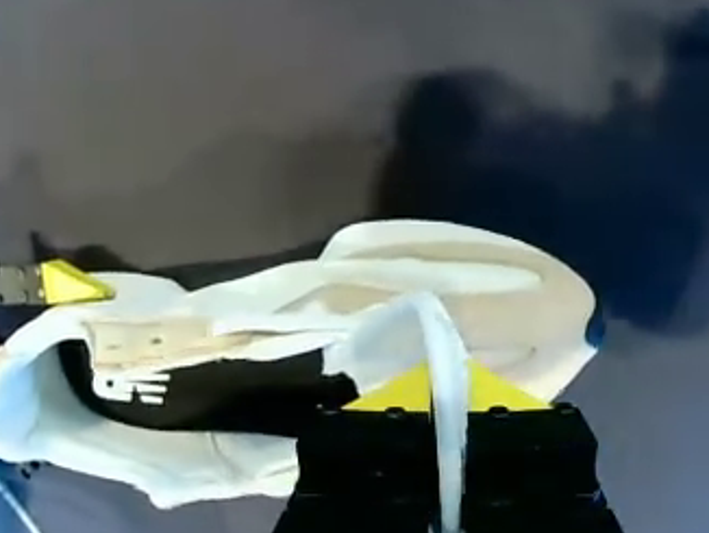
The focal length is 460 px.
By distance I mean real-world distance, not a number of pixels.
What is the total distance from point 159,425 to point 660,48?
329mm

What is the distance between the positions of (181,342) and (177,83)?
12.9 centimetres

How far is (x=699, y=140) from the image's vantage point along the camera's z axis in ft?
0.61

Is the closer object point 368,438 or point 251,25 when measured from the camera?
point 368,438

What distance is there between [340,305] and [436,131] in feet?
0.30

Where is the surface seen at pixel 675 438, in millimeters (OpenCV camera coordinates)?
(200, 124, 233)

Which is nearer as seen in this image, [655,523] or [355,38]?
[355,38]

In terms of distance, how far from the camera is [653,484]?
0.797 ft

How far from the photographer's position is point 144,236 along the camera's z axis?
239mm

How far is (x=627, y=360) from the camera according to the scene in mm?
222

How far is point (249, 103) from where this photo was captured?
21.4 cm

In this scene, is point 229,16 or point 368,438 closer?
point 368,438

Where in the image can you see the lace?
[442, 355]

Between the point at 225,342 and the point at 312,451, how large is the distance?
4.84 inches

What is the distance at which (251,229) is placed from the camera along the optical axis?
9.02 inches

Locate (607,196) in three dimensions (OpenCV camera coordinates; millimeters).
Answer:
(126, -33, 202)

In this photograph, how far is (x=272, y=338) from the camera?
0.636ft

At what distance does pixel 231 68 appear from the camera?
0.21 m
